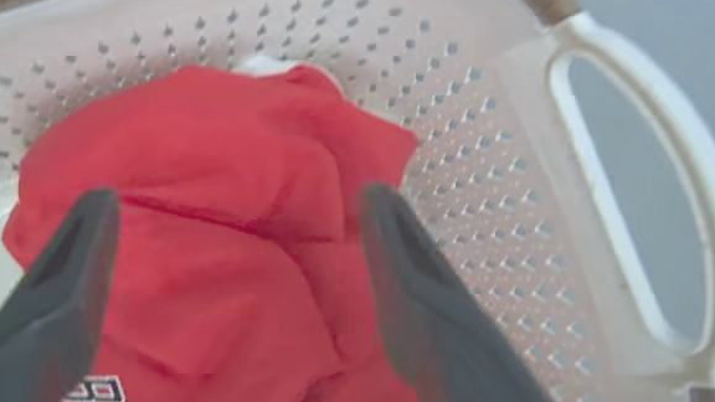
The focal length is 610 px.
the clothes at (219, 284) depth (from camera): 21 cm.
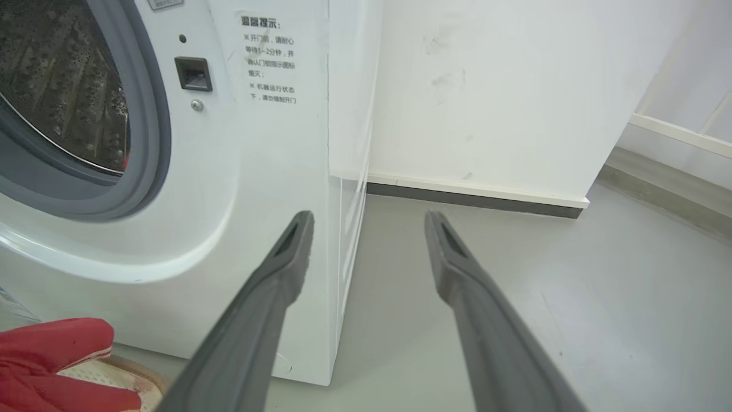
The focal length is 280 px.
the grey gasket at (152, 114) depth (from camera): 21 cm.
